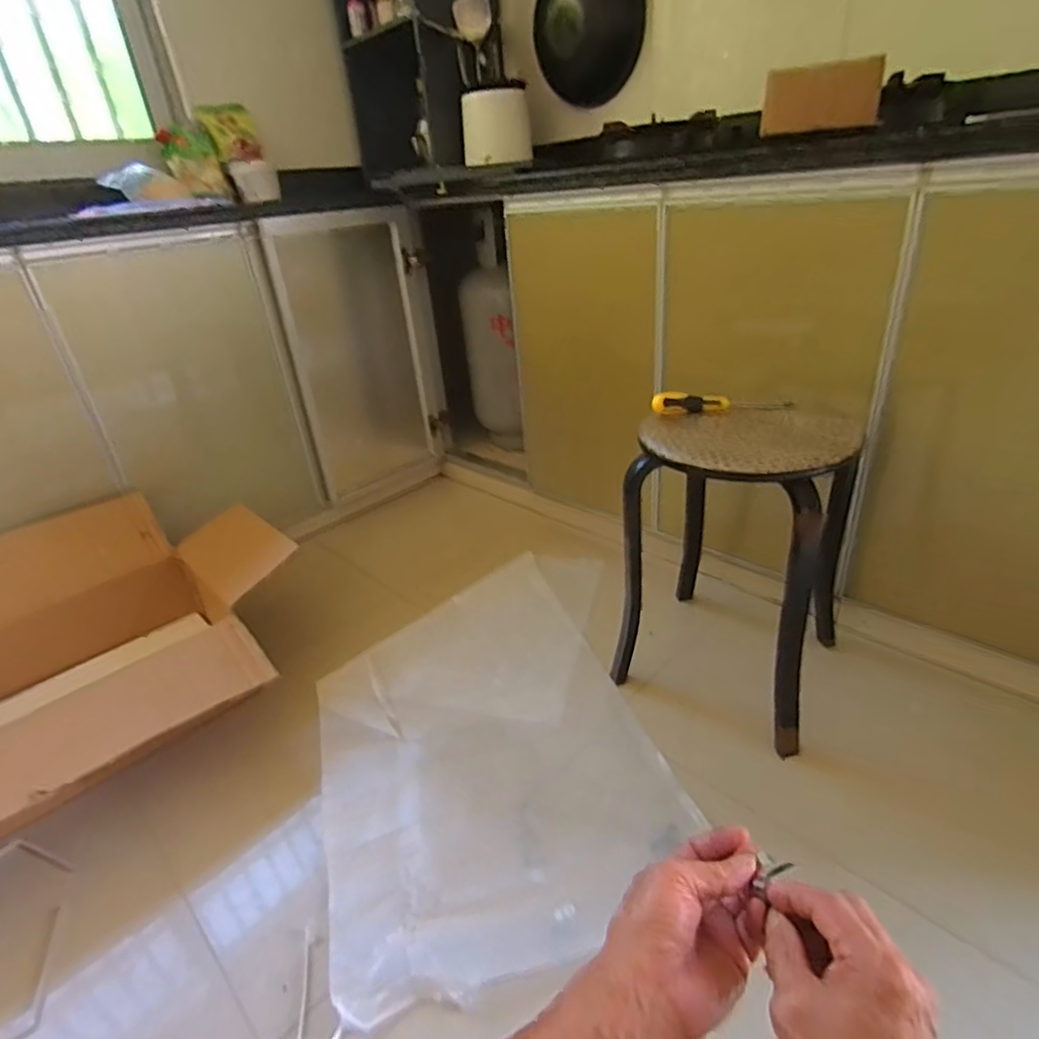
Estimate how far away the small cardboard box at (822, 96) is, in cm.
87.5
